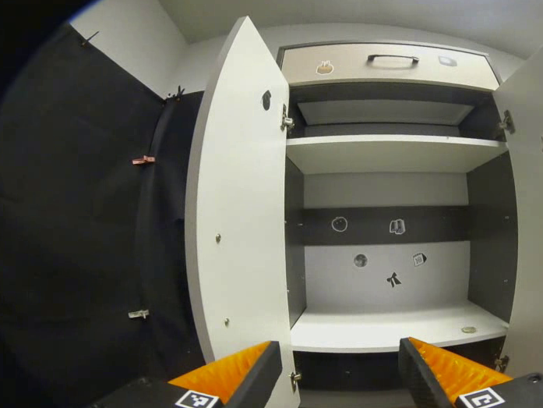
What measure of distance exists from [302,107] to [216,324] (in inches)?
24.06

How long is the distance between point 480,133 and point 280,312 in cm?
66.5

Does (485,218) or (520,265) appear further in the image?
(485,218)

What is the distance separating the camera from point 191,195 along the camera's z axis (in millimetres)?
227

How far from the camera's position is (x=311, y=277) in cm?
70.7

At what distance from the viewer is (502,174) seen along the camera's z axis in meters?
0.362

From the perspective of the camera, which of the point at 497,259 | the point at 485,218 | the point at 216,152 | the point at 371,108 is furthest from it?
the point at 371,108

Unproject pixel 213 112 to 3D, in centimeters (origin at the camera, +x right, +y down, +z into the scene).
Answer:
(-6.6, -10.8, 24.4)

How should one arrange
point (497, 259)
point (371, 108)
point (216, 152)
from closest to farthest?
point (216, 152) < point (497, 259) < point (371, 108)

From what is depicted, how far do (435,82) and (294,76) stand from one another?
31.1 cm

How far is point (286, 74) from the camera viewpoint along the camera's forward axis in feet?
1.657

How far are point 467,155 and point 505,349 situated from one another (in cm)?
51.3

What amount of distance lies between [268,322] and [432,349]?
292mm

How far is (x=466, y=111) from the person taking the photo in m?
0.478

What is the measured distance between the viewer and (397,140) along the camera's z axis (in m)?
0.426

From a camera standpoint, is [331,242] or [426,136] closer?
[426,136]

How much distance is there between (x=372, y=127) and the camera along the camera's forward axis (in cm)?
69.6

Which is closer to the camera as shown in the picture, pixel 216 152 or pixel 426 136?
pixel 216 152

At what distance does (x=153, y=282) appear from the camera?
0.957 meters

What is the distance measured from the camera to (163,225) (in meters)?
1.017

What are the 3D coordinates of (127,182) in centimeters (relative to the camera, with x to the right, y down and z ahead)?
(-63.3, -11.7, 94.6)

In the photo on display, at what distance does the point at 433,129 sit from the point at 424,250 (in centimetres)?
43.6

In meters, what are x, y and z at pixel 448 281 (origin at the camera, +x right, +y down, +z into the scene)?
(0.513, 0.259, 0.567)
